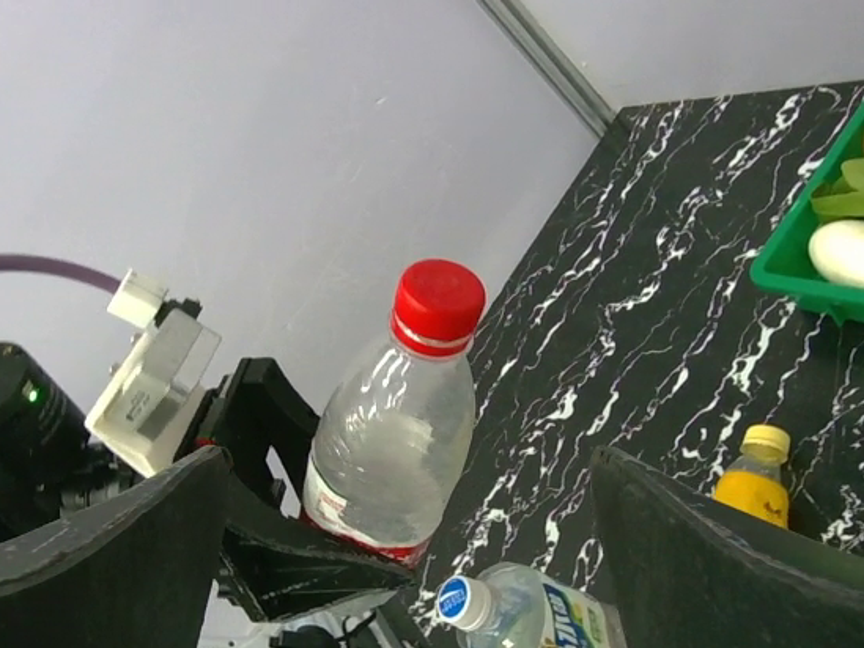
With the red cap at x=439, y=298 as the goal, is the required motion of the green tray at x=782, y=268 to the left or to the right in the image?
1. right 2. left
2
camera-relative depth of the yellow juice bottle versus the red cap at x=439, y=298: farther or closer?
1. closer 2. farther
2
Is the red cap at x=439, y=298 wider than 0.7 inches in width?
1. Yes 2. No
1
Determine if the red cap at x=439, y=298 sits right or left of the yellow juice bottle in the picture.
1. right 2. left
2
